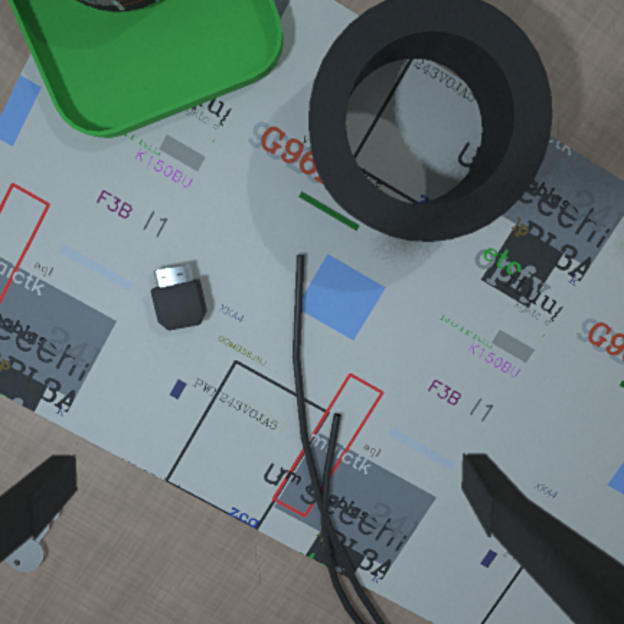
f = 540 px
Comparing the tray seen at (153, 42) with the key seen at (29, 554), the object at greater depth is the key.
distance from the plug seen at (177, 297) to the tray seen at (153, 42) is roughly 13.4 cm
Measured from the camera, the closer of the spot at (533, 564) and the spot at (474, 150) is the spot at (533, 564).
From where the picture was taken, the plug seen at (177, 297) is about 29.3 cm away.
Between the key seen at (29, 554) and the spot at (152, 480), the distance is 8.7 cm.
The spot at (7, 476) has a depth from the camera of 32.8 cm.
